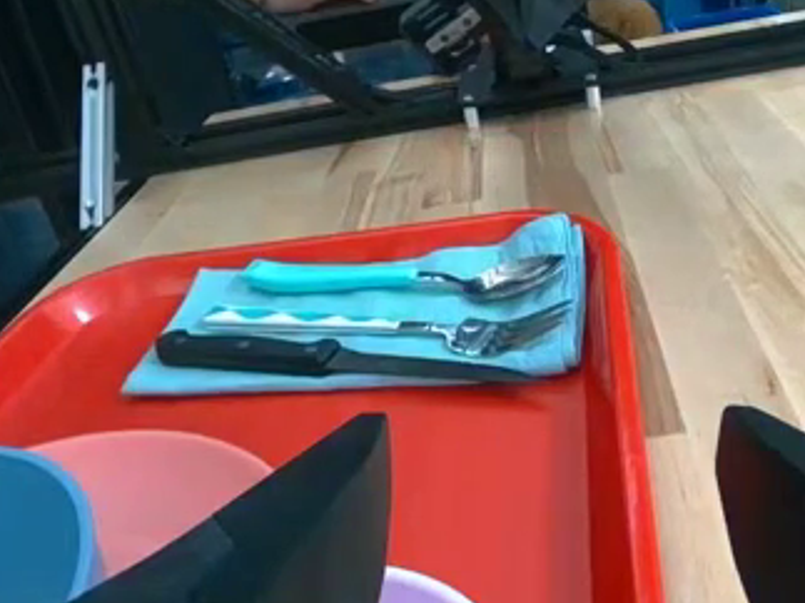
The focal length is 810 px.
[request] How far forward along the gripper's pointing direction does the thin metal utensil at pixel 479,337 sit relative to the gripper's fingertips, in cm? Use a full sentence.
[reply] The forward offset of the thin metal utensil at pixel 479,337 from the gripper's fingertips along the gripper's axis is 26.9 cm.
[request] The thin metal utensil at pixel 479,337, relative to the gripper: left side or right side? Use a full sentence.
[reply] The thin metal utensil at pixel 479,337 lies to the gripper's left.
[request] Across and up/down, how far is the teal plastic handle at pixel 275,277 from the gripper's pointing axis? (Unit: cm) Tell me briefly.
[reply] Shift 12.9 cm to the left and 9.7 cm down.
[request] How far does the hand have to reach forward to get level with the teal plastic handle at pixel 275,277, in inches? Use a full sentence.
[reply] Only counting the approach direction, the teal plastic handle at pixel 275,277 is forward of the fingertip plane by 13.8 in.
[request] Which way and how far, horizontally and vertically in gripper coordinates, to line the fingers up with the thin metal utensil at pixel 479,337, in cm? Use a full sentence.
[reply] Move the gripper 1.0 cm to the left and 10.0 cm down.
